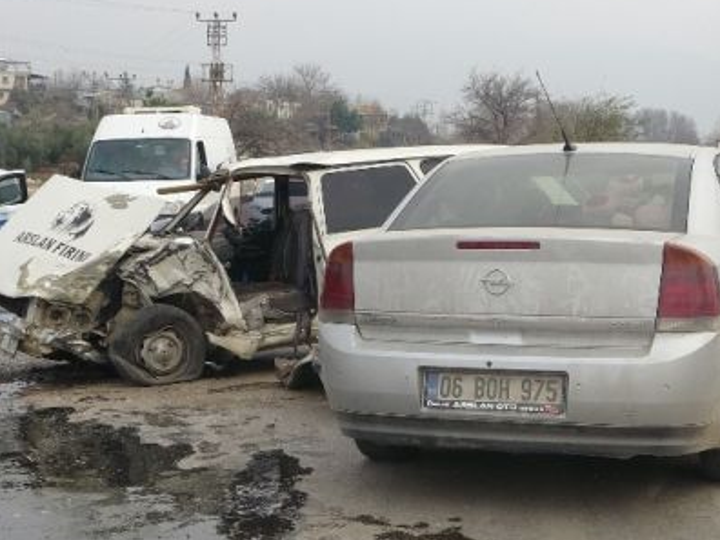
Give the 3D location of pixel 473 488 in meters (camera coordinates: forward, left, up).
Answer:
(5.57, -0.55, -1.05)

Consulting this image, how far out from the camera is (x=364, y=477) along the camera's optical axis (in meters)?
5.81

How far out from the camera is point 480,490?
5.53 metres

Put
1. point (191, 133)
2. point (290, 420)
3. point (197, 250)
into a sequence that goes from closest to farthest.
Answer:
point (290, 420) → point (197, 250) → point (191, 133)

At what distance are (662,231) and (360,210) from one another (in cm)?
334

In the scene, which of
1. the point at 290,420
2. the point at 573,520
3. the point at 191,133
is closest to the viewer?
the point at 573,520

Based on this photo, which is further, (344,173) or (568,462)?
(344,173)

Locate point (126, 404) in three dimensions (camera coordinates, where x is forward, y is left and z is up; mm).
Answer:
(7765, 1531, -886)

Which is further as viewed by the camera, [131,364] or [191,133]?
[191,133]

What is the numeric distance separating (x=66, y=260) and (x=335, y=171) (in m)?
1.99

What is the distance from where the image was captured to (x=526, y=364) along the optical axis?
4.86m

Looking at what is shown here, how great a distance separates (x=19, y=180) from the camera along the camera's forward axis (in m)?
22.8

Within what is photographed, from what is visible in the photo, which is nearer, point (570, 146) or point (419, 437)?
point (419, 437)

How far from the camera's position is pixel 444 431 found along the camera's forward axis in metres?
5.07

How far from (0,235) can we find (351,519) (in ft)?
16.1

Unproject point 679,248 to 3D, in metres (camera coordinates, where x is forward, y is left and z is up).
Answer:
(4.83, -1.34, 0.09)

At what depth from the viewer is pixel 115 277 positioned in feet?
27.4

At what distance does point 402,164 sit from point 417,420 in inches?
150

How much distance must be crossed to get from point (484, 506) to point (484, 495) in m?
0.18

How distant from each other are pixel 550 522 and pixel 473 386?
0.69 m

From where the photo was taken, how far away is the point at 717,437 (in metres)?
4.96

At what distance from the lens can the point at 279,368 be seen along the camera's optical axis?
8.18 m

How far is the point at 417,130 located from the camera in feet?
244
